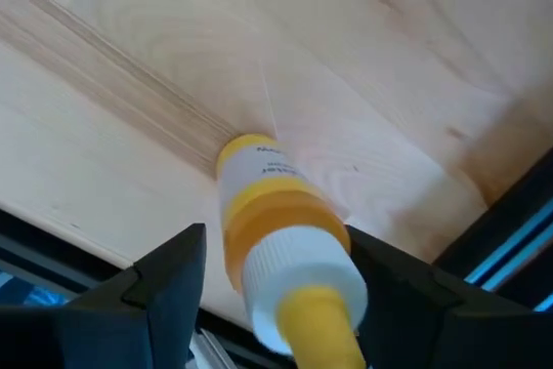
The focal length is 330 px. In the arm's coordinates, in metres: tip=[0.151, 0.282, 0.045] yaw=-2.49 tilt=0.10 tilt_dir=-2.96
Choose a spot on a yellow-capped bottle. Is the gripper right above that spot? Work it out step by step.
Yellow-capped bottle: pixel (281, 241)
Going straight down, the gripper lands at: (253, 171)
Gap right in the picture: about -0.005 m (as if seen from straight overhead; perspective puts the point's pixel right of the landing spot)
Gap up in the picture: about 0.018 m (as if seen from straight overhead; perspective puts the point's pixel below the landing spot)
Picture right, in the arm's axes = (cos(yaw), sin(yaw)) = (cos(-2.49), sin(-2.49)) = (-0.795, -0.606)
Picture up, in the arm's axes = (-sin(yaw), cos(yaw)) = (0.606, -0.795)
Move = gap right * picture right + gap up * picture up = -0.005 * (-0.795, -0.606) + 0.018 * (0.606, -0.795) = (0.015, -0.011) m
New position = tip + move = (0.151, 0.282) + (0.015, -0.011) = (0.166, 0.271) m
Distance to move = sqrt(0.015^2 + (-0.011)^2) = 0.019 m
Lined up (within 0.02 m)? 0.019 < 0.02, so yes
